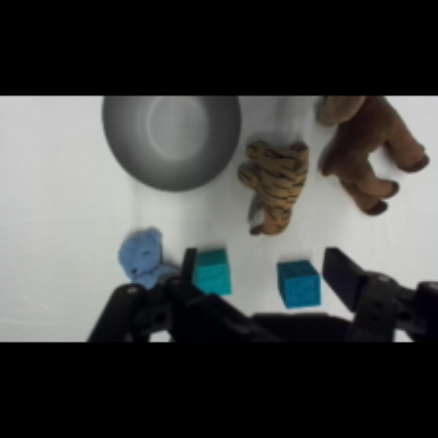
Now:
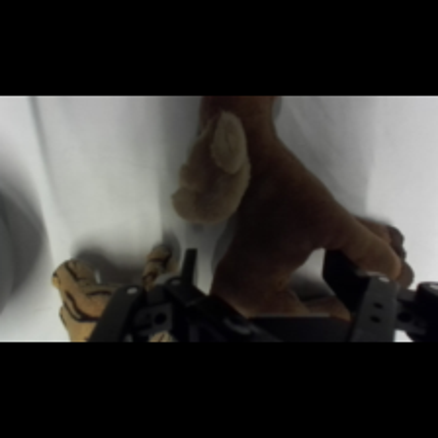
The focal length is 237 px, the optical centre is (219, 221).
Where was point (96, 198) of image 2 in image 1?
[268, 113]
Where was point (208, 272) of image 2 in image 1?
[314, 162]
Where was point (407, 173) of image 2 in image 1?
[426, 117]
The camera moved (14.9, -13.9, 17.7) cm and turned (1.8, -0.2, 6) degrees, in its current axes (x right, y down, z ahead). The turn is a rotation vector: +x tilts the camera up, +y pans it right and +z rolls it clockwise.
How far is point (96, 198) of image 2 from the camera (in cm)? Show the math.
Match in image 1: (268, 113)
Lens distortion: small
Without the rotation = (268, 113) rotated by (-1.8, 0.2, -6) degrees = (257, 117)
Parallax in x = 257 − 96 = 161 px
Pixels from centre = 257 − 219 = 38 px
Depth = (focal length × move right − pixels from centre × move ahead) ÷ parallax = (237 × 14.9 − 38 × 17.7) ÷ 161 = (3531.3 − 672.6) ÷ 161 = 2858.7 ÷ 161 = 17.8 cm
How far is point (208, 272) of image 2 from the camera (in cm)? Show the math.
Match in image 1: (314, 162)
Lens distortion: small
Without the rotation = (314, 162) rotated by (-1.8, 0.2, -6) degrees = (308, 160)
Parallax in y = 160 − 272 = -112 px
Pixels from centre = 160 − 221 = -61 px
Depth = (focal length × move down − pixels from centre × move ahead) ÷ parallax = (237 × (-13.9) − (-61) × 17.7) ÷ (-112) = (-3294.3 − (-1079.7)) ÷ (-112) = -2214.6 ÷ (-112) = 19.8 cm
